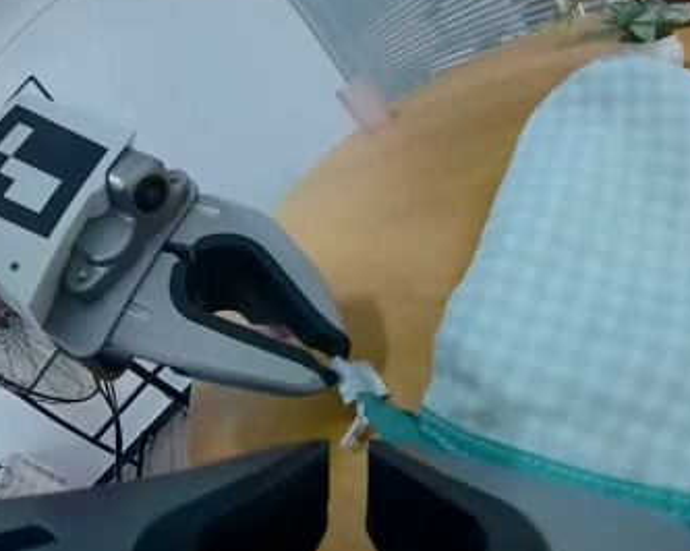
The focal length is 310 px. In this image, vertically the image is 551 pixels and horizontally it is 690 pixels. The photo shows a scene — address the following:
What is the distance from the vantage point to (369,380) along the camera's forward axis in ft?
0.475

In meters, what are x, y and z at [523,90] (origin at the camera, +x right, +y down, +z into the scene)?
(0.224, -0.238, 0.336)

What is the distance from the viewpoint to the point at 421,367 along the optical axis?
0.149 metres

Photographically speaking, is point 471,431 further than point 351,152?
No

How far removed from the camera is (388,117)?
571 mm

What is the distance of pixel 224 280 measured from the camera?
0.171 m

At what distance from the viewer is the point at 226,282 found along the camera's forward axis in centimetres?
17.3

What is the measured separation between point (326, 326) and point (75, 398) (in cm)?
215.5

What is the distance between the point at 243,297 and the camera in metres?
0.181

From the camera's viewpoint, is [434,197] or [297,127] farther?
[297,127]

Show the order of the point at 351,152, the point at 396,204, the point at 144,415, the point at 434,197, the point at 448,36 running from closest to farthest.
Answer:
the point at 434,197, the point at 396,204, the point at 351,152, the point at 448,36, the point at 144,415

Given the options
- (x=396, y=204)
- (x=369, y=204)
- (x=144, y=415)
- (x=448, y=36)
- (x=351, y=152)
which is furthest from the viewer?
(x=144, y=415)

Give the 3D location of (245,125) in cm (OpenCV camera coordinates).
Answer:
(-54.3, -82.7, 160.1)

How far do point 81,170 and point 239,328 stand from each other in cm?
9.7

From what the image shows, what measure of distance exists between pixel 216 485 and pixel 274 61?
6.339 feet

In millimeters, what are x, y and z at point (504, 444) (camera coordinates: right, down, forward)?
(58, 61, 97)

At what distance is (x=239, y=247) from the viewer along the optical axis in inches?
6.13

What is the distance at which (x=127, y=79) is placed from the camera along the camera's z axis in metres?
1.317

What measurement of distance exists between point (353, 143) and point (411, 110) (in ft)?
0.441

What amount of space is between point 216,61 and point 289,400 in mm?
1861

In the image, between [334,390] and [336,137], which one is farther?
[336,137]

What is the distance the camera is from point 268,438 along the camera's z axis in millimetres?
183

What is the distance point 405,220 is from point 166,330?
207mm
